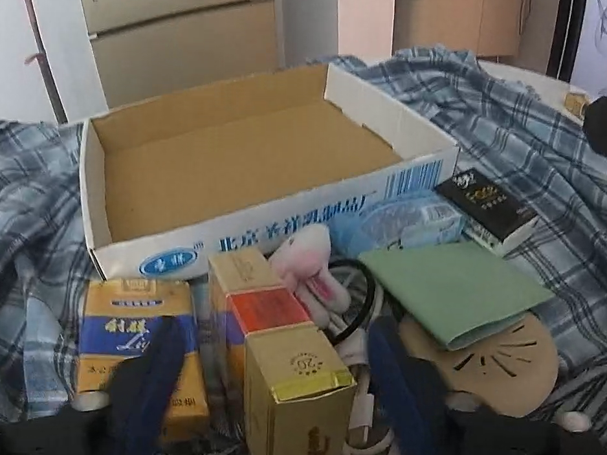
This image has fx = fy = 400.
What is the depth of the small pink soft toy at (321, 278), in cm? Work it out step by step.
Real size ≈ 4.4 cm
Opposite edges: (291, 237), (345, 311)
Apparent size = sqrt((345 - 291)^2 + (311 - 237)^2) = 92 px
Depth = focal length * real size / apparent size = 400 * 4.4 / 92 = 19.1 cm
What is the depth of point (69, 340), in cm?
17.7
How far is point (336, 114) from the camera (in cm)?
36.6
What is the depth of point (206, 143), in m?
0.334
